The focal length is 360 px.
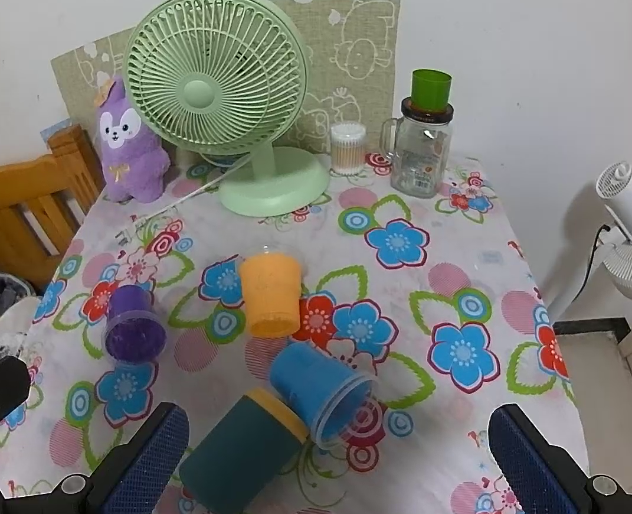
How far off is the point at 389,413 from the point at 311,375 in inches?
3.65

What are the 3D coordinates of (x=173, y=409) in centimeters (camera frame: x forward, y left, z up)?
(9.9, 4.5, -4.5)

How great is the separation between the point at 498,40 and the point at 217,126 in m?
0.460

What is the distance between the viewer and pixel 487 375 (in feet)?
1.086

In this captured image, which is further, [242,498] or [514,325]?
[514,325]

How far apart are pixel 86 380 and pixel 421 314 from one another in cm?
40.5

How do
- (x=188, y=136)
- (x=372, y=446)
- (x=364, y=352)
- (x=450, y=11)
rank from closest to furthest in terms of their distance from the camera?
(x=372, y=446)
(x=364, y=352)
(x=188, y=136)
(x=450, y=11)

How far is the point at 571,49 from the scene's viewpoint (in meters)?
0.440

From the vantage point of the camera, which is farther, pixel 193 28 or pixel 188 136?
pixel 188 136

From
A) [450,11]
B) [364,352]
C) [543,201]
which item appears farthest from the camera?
[543,201]

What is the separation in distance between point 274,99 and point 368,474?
1.253 feet

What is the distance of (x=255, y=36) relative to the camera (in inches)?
12.06

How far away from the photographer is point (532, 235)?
0.763 metres

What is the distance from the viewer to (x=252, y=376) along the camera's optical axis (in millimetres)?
352

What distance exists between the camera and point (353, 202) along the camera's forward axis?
53.1cm

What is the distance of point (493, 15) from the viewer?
0.433 meters

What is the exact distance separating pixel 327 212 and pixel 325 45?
270mm

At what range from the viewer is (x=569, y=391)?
305 mm

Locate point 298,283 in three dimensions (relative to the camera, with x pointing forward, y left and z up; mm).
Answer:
(376, 18, -28)

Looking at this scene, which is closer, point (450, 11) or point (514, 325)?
point (514, 325)

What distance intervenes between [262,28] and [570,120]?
1.936 feet

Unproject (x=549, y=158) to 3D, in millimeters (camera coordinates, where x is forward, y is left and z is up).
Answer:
(614, -467, 217)

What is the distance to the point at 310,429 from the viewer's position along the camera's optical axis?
10.63 inches
